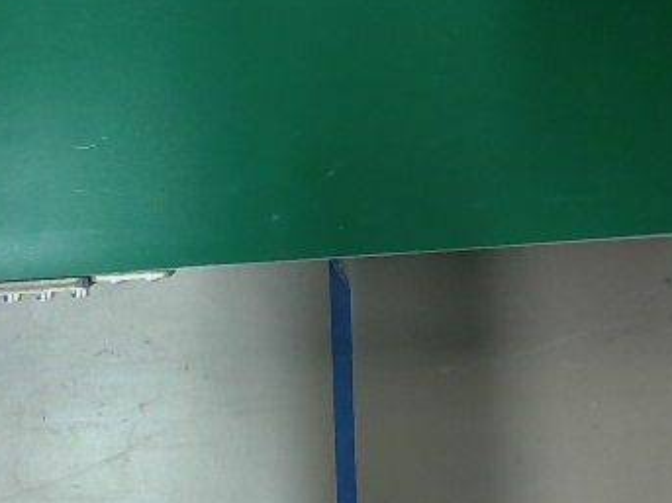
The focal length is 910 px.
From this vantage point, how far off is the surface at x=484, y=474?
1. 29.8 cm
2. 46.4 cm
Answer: 2
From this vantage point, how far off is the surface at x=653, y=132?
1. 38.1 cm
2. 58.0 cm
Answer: 1
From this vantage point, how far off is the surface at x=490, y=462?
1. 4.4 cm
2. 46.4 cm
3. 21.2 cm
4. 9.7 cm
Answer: 2
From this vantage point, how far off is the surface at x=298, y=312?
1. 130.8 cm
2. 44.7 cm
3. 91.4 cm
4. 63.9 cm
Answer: 2
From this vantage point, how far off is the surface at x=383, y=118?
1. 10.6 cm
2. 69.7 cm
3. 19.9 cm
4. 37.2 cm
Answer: 4
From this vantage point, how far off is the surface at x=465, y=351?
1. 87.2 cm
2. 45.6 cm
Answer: 2
